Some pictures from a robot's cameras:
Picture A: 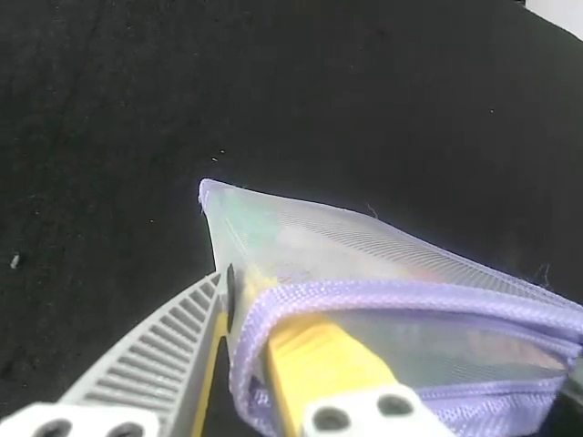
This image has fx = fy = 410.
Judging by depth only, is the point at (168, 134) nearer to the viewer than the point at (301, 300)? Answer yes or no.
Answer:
no
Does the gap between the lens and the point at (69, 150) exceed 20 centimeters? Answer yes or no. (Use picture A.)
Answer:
yes
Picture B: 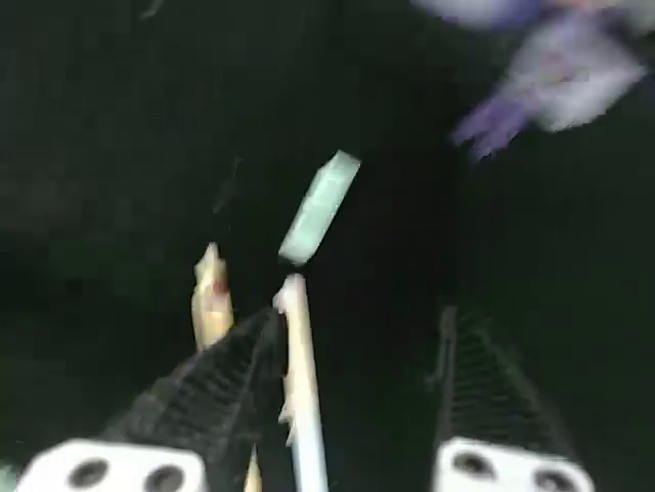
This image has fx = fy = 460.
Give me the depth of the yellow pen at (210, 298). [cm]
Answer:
23.9 centimeters
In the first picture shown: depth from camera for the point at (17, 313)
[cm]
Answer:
25.4 centimeters
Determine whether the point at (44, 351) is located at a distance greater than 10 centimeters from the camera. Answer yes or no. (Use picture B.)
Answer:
yes
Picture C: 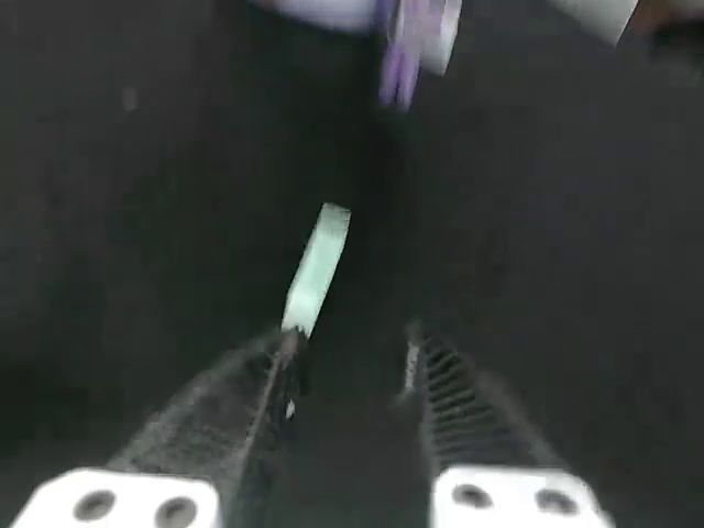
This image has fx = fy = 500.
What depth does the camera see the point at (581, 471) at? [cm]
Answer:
25.4 centimeters
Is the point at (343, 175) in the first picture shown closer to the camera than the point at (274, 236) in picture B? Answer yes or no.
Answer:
no
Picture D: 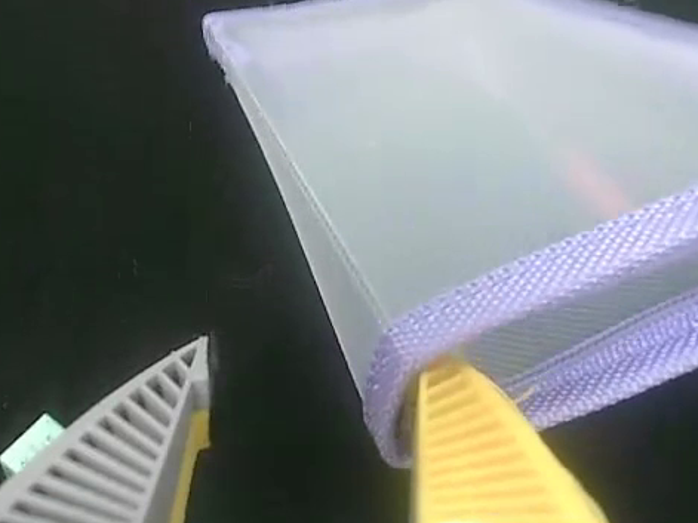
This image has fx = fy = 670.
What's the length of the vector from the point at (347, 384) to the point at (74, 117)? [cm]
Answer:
15.1 centimeters
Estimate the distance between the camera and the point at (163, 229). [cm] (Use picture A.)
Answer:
27.8 centimeters
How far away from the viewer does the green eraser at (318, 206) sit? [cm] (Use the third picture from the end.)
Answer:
25.9 centimeters
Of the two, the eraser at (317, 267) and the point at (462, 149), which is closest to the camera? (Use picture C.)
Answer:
the eraser at (317, 267)
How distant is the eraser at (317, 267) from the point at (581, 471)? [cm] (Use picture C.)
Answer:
16.9 centimeters
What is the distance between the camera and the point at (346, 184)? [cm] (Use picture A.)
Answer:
31.2 centimeters
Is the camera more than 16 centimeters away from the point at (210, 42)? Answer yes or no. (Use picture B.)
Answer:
yes
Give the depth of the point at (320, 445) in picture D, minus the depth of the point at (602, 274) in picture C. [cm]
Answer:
-7.9 centimeters
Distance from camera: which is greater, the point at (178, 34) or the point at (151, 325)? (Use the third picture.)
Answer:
the point at (178, 34)
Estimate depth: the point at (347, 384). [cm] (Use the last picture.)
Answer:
21.9 centimeters
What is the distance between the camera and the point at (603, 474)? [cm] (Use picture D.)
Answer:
21.6 centimeters
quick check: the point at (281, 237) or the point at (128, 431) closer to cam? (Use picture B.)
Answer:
the point at (128, 431)
